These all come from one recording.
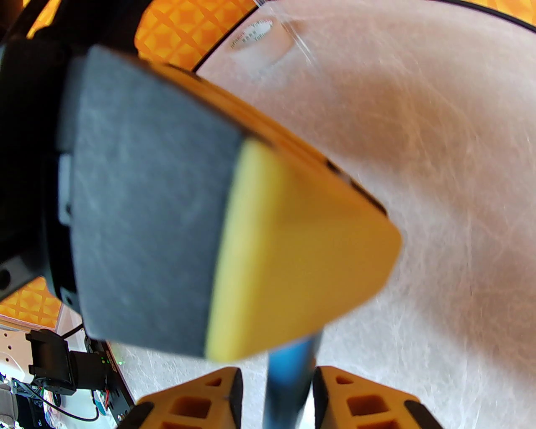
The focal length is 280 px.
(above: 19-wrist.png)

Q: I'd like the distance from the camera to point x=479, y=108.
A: About 0.176 meters.
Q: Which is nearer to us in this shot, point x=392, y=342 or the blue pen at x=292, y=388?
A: The blue pen at x=292, y=388.
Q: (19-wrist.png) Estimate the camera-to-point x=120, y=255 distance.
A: About 0.038 meters.
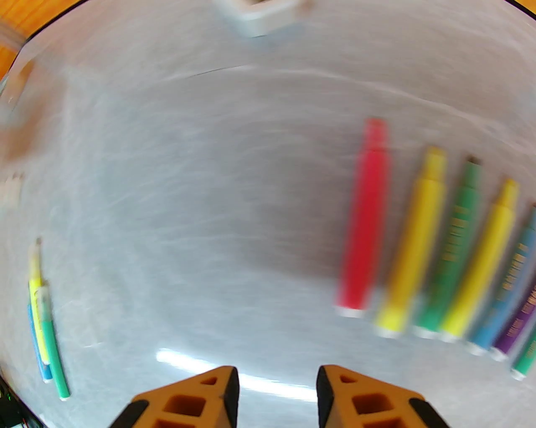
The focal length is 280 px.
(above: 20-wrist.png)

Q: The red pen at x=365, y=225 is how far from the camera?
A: About 0.153 meters.
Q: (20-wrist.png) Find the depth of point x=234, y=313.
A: About 0.176 meters.
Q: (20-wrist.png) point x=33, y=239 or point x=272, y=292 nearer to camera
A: Point x=272, y=292.
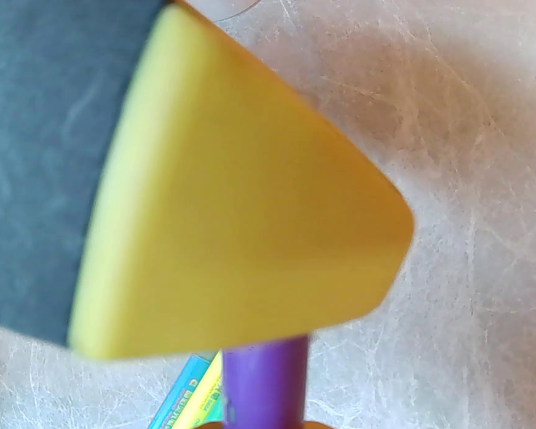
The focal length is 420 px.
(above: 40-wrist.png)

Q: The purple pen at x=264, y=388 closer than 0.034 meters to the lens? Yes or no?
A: No.
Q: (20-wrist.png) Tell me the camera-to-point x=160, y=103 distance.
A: About 0.197 meters.
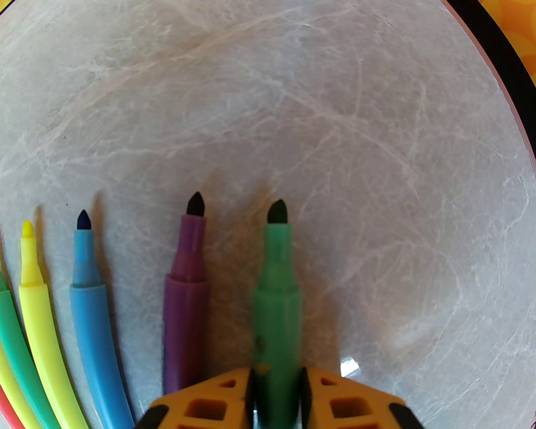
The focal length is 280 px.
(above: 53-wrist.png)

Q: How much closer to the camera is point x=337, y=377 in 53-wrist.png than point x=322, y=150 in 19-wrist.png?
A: 0.175 meters.
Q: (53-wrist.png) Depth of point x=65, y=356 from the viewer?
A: About 0.088 meters.
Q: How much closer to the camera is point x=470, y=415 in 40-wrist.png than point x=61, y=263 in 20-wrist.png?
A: 0.036 meters.
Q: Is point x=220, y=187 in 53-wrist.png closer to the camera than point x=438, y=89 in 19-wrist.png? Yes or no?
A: Yes.
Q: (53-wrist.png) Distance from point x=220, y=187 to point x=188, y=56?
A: About 0.056 meters.
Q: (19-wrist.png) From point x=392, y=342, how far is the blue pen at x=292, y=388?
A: About 0.127 meters.
